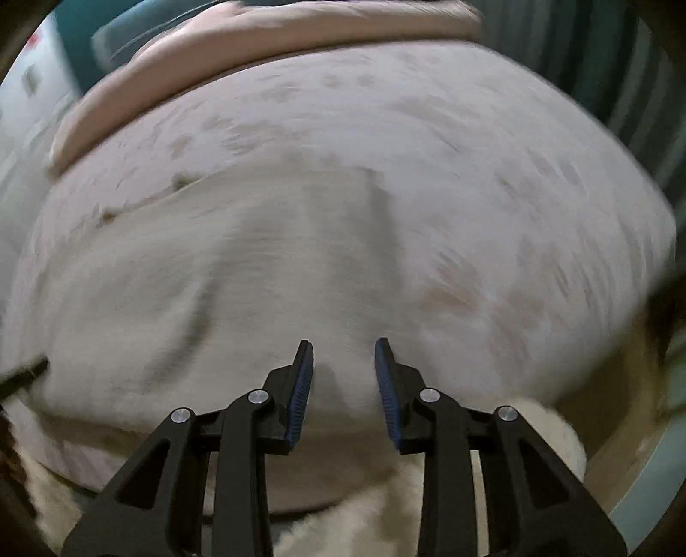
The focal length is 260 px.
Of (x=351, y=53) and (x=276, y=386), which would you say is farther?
(x=351, y=53)

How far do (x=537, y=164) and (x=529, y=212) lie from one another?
4.25 inches

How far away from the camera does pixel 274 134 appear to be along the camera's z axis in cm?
29.3

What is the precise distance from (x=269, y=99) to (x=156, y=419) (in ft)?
1.51

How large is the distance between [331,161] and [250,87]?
1.181 ft

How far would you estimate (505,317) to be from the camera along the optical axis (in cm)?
16.5

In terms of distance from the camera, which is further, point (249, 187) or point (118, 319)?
point (249, 187)

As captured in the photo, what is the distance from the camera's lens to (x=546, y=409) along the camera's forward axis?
5.09 inches

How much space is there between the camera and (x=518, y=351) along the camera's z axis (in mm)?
152

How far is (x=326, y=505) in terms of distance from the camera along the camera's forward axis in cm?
11.9

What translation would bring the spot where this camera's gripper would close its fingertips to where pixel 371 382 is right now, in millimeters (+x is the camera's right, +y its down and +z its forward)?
(15, 22, 11)

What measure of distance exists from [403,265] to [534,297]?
11.3 cm

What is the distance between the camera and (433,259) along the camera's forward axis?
0.628 ft

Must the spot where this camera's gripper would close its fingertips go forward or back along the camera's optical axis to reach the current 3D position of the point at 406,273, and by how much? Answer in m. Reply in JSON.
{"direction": "forward", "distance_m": 0.058}

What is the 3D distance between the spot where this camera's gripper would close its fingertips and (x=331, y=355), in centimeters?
2.0

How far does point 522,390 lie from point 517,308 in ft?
0.20

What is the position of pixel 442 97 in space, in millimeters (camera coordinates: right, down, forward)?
(159, -291, 327)

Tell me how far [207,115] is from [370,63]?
35.5 centimetres

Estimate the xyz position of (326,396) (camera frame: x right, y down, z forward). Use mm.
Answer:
(-9, 66, 138)

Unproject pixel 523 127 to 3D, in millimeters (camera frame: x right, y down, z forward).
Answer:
(282, -237, 289)

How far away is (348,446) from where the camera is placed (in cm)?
13.3

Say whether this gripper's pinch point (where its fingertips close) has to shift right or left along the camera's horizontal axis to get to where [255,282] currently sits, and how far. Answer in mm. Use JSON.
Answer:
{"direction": "left", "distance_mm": 58}

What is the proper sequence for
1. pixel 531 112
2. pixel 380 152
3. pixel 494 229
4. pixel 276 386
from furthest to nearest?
pixel 531 112 → pixel 380 152 → pixel 494 229 → pixel 276 386

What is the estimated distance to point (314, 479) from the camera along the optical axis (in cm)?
12.7

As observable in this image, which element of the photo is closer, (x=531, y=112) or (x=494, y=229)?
(x=494, y=229)

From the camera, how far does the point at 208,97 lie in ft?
1.39

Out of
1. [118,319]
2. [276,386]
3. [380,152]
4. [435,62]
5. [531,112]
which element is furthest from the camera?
[435,62]
